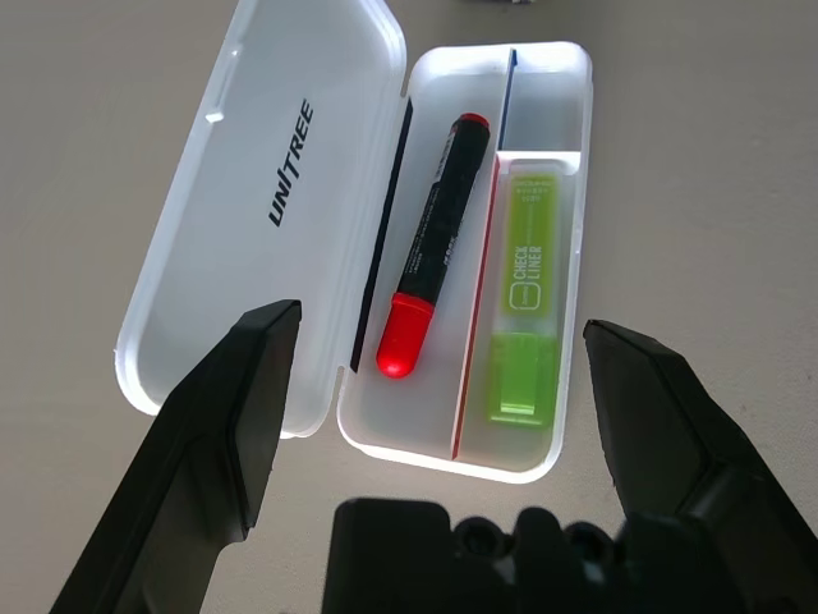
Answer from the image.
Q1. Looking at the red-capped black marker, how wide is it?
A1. 1.7 centimeters.

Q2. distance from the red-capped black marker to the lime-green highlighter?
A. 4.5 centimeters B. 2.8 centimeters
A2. A.

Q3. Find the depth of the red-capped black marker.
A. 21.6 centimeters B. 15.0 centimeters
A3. A.

